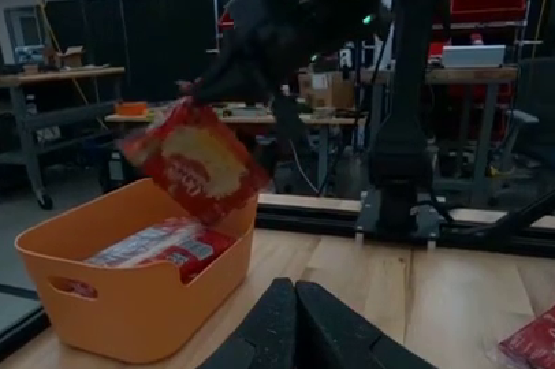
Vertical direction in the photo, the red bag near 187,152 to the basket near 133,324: down.
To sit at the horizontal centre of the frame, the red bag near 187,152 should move right.
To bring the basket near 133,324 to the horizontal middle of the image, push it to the right.
